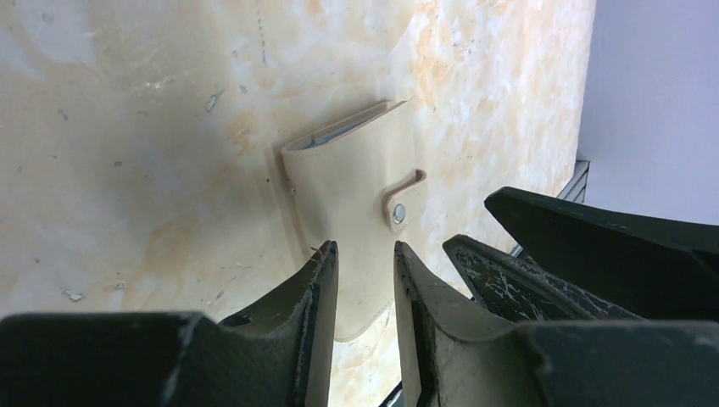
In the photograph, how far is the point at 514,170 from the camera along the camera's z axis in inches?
14.18

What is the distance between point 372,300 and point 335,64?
118 millimetres

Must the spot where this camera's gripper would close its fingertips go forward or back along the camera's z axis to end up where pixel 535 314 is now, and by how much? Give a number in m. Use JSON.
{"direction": "back", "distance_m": 0.031}

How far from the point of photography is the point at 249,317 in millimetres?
74

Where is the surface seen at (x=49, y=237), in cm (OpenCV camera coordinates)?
(-8.6, 0.9, 9.9)

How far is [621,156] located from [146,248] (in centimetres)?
67.1

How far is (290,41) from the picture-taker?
0.142 metres

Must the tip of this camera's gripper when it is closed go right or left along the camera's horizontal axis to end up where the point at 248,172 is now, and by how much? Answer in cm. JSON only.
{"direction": "left", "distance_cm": 4.5}

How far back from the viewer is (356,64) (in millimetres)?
171

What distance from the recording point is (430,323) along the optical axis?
72mm

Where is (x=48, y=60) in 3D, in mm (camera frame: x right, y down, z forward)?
(-80, -36, 91)

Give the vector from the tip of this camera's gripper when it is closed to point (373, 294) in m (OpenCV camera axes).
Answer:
(0.004, 0.029, 0.044)

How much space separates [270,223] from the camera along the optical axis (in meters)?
0.153

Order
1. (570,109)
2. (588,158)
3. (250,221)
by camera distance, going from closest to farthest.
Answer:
1. (250,221)
2. (570,109)
3. (588,158)

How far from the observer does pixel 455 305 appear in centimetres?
8.3

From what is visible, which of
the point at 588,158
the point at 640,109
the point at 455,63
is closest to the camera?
the point at 455,63

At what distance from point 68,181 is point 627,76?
65.4 cm

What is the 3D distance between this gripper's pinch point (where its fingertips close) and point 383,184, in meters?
0.040

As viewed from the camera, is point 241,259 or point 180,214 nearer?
point 180,214

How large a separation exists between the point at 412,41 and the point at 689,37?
1.607 ft

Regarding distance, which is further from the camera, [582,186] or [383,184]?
[582,186]

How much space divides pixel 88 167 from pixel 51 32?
3.4cm

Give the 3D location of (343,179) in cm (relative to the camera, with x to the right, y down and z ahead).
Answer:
(-0.9, -1.0, 15.5)

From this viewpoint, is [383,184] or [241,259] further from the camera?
[383,184]

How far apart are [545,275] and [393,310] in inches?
5.55

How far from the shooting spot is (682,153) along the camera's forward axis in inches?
20.61

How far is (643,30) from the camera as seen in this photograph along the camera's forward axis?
492 millimetres
